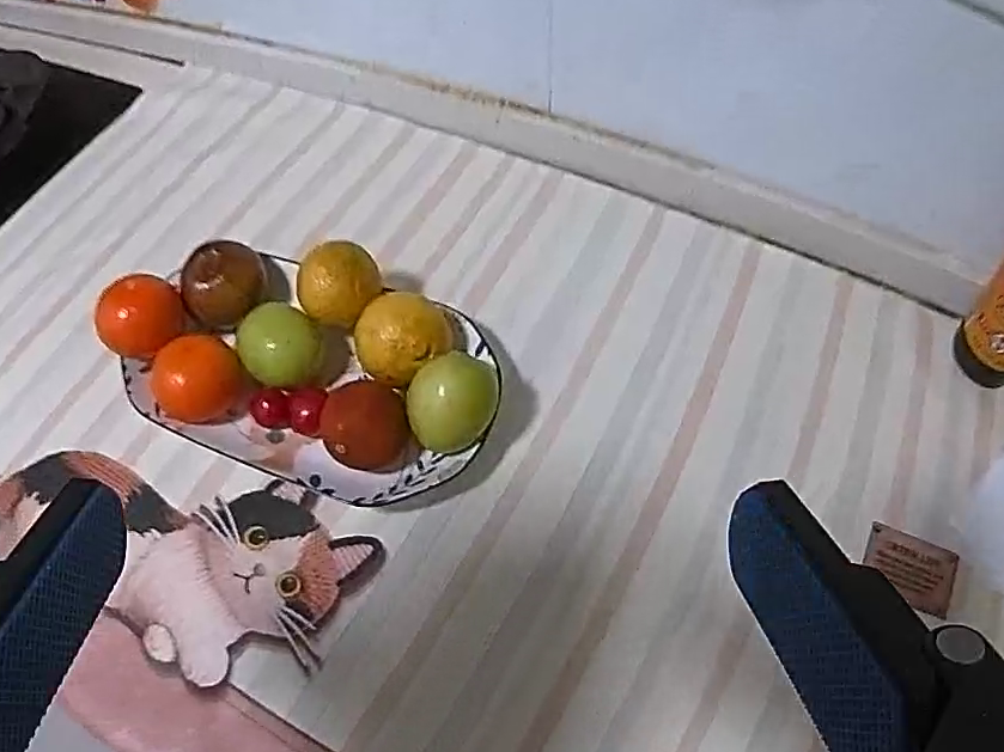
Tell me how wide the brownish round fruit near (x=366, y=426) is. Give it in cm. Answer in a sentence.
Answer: It measures about 5.2 cm.
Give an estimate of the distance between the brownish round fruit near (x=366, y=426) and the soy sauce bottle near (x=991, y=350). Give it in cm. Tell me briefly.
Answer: Just about 45.6 cm.
